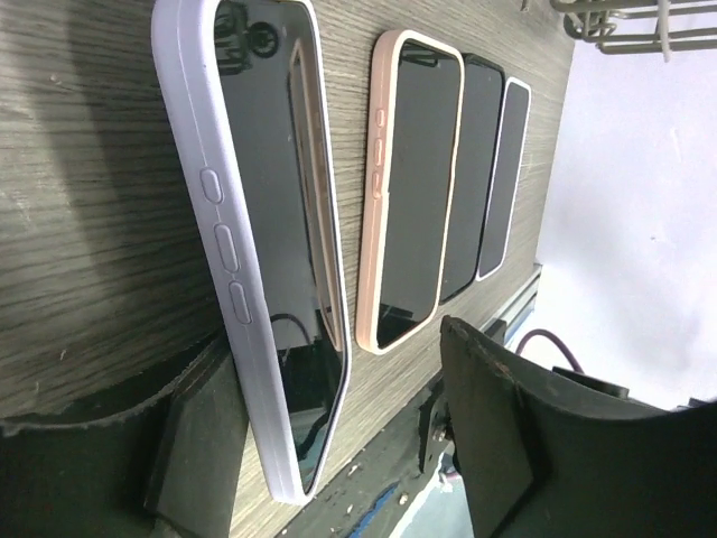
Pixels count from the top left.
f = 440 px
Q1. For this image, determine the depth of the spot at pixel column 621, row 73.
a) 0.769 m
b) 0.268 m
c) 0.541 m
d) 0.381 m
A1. c

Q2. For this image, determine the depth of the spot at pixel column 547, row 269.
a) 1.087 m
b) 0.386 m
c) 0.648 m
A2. c

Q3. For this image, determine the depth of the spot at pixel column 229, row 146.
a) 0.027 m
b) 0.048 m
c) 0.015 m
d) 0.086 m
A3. d

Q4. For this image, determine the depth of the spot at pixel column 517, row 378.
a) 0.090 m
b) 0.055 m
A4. a

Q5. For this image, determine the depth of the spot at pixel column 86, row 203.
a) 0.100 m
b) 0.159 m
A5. a

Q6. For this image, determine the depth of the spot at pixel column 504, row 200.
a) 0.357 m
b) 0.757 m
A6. a

